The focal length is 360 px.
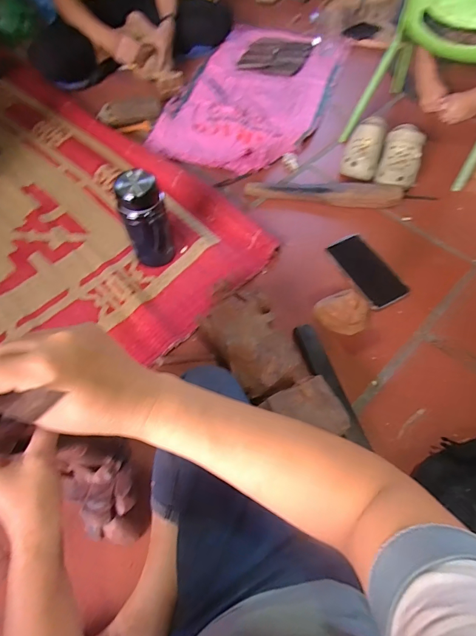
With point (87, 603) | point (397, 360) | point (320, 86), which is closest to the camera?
point (87, 603)

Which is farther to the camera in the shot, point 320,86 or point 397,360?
point 320,86

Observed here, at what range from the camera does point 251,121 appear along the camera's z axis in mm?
1091

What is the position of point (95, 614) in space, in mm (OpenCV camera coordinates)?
(-213, 441, 543)

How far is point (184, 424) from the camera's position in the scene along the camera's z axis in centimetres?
26.6

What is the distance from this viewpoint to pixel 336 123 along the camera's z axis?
111.8 cm

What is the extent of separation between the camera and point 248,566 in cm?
42.9

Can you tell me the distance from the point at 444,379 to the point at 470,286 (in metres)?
0.242

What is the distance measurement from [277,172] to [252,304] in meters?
0.498

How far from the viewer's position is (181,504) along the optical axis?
519 millimetres

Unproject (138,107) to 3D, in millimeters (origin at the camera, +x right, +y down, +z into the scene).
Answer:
(-297, -627, 1090)

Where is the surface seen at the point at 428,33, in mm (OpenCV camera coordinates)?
(437, -651, 835)

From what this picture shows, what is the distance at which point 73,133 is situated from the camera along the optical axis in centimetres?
109.5

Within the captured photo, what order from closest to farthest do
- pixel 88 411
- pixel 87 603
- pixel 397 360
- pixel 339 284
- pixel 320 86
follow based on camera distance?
pixel 88 411, pixel 87 603, pixel 397 360, pixel 339 284, pixel 320 86

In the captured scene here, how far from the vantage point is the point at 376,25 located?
1.353 metres

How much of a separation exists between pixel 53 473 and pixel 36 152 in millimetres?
1028

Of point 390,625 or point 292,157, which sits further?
point 292,157

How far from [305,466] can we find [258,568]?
23.9 cm

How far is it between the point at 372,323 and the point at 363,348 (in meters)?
0.061

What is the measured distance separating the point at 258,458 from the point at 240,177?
89.5cm

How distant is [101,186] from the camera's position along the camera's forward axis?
985 mm

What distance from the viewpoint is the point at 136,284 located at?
2.777 ft

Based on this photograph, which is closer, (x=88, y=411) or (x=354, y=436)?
(x=88, y=411)
